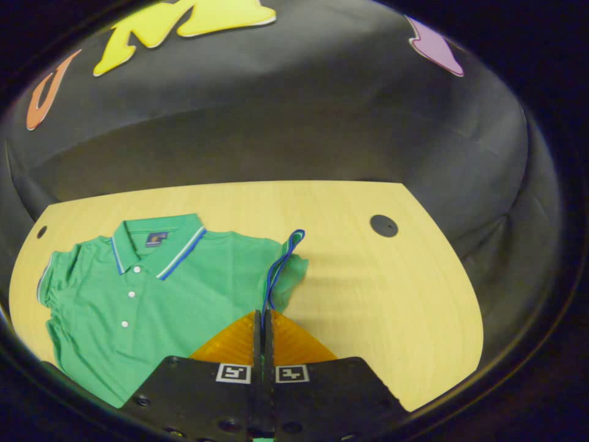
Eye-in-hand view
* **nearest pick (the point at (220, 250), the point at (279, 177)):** the point at (220, 250)
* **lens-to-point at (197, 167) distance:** 31.5 cm
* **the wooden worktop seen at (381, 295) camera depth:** 22.3 cm
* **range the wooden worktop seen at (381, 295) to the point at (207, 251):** 24.5 cm
